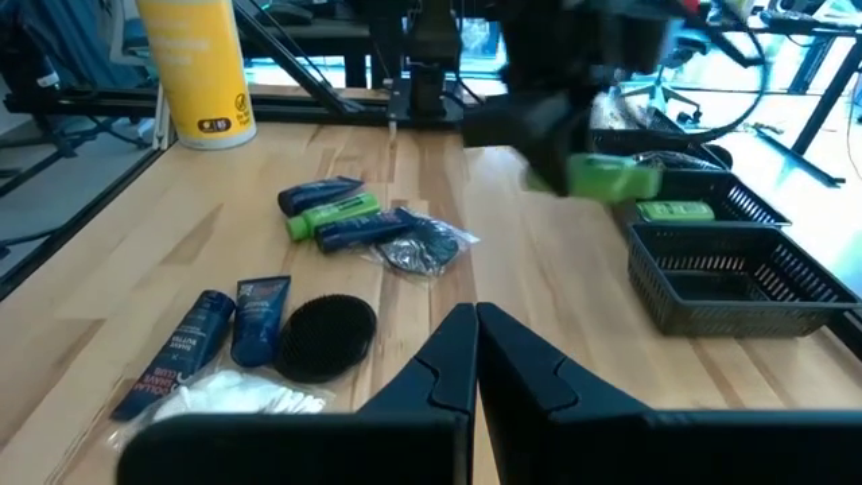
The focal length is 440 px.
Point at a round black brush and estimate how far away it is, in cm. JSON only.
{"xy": [330, 328], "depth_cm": 35.5}
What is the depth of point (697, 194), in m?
0.524
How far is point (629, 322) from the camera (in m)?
0.388
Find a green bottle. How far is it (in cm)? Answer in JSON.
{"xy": [357, 206], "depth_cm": 46.8}
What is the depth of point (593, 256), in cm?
46.0
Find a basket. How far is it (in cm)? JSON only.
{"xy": [729, 282], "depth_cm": 43.8}
